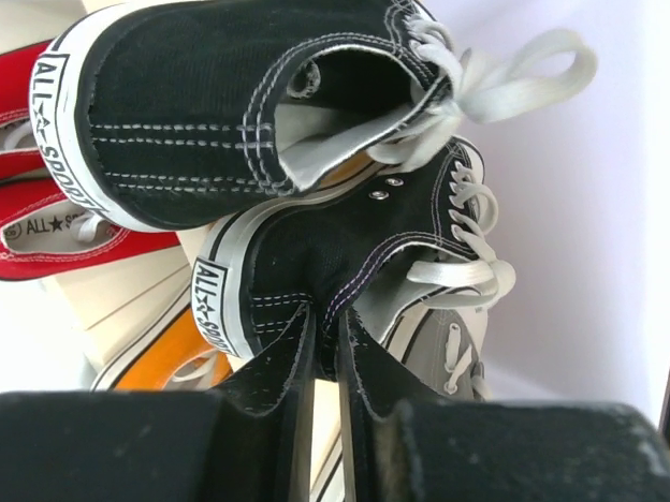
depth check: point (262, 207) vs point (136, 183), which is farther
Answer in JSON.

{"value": "point (262, 207)"}

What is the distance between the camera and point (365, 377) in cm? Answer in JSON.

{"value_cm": 8.1}

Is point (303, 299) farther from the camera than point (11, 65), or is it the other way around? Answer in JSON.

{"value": "point (11, 65)"}

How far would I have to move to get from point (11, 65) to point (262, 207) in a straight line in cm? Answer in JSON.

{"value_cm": 20.6}

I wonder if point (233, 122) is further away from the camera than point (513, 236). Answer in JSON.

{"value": false}

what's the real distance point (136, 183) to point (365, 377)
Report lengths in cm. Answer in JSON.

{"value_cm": 6.8}

